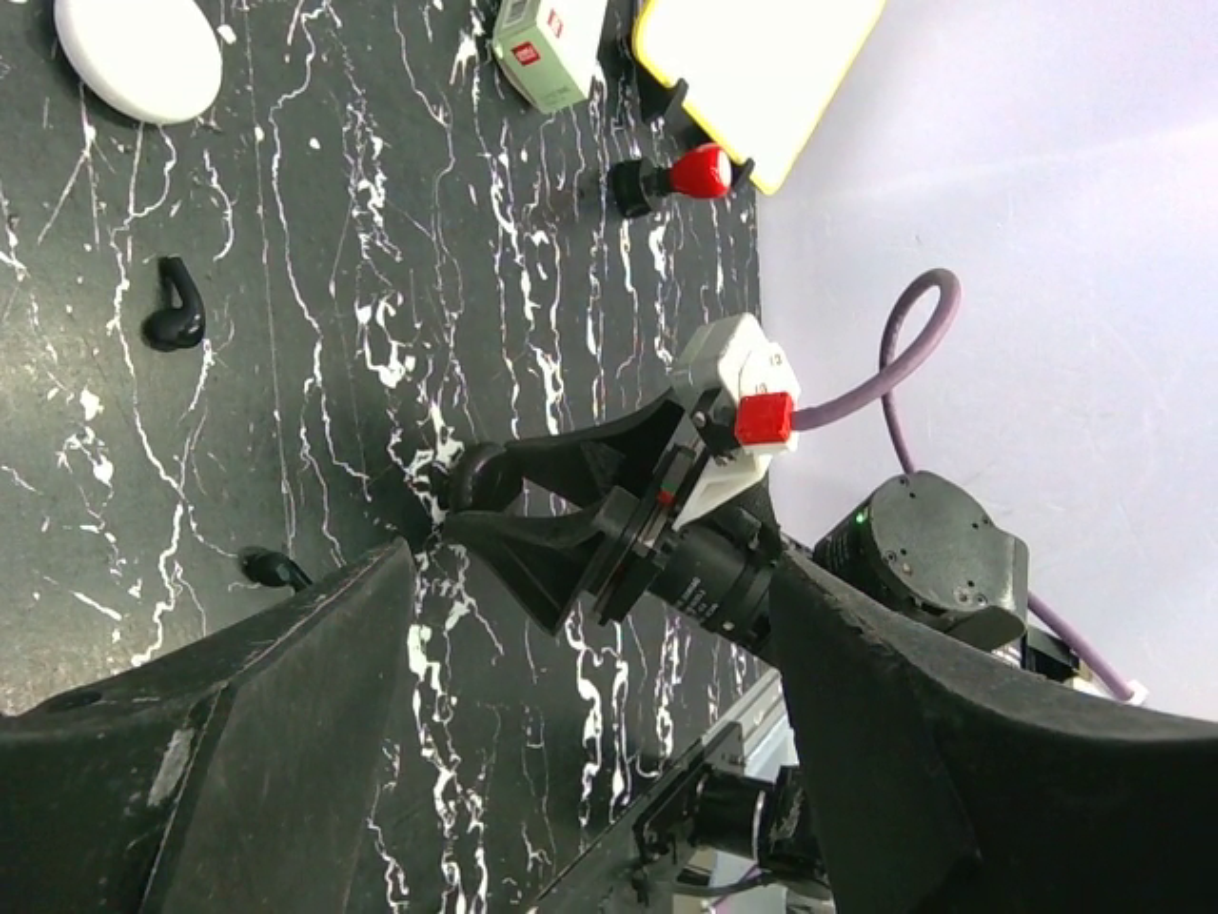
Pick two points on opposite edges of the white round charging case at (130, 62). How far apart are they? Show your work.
Real size ≈ 4.8 cm
Opposite edges: (69, 62), (221, 62)
Size in pixels = 221 − 69 = 152 px
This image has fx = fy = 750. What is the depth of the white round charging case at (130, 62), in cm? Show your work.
Distance = focal length × real size ÷ size in pixels = 750 × 4.8 ÷ 152 = 23.7 cm
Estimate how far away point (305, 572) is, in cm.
31.1
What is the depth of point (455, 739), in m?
0.386
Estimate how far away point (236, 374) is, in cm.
28.5
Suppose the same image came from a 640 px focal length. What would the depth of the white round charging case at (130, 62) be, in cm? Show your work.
Distance = focal length × real size ÷ size in pixels = 640 × 4.8 ÷ 152 = 20.2 cm
